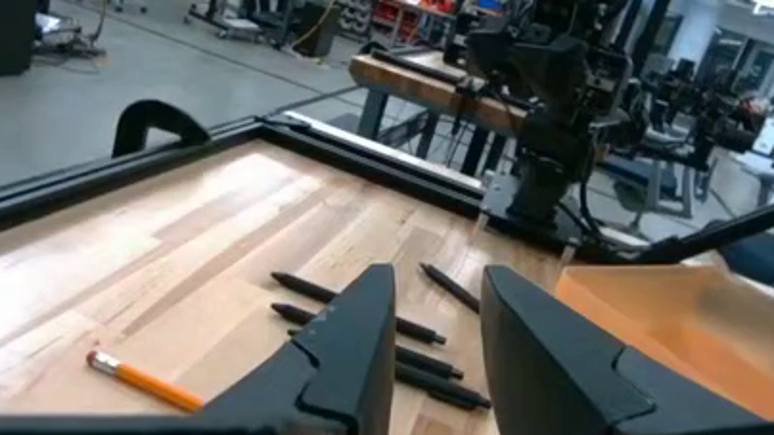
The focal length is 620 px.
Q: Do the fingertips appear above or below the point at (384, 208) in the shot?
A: below
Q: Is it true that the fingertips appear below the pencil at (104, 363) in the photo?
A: no
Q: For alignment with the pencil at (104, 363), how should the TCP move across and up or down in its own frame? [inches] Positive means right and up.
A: -6.8, -6.0
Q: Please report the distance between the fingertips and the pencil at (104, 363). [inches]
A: 11.9
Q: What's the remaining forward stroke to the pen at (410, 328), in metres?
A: 0.314
